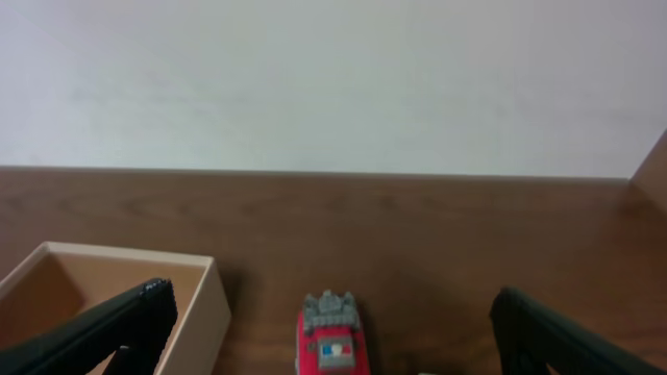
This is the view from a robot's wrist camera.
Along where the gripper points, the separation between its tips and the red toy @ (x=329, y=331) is 15.6 cm.
